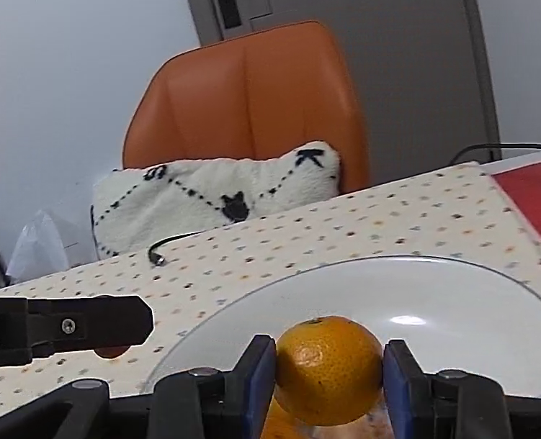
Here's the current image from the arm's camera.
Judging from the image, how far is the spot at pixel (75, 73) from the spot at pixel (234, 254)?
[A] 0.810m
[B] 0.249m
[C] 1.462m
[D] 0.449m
[C] 1.462m
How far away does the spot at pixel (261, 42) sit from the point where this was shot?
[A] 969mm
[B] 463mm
[A] 969mm
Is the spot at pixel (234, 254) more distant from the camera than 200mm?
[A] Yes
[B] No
[A] Yes
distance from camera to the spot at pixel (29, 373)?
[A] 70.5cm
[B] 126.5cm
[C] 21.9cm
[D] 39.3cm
[D] 39.3cm
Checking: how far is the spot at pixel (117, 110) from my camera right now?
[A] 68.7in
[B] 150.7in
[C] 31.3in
[A] 68.7in
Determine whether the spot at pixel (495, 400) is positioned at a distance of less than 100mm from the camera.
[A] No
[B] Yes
[B] Yes
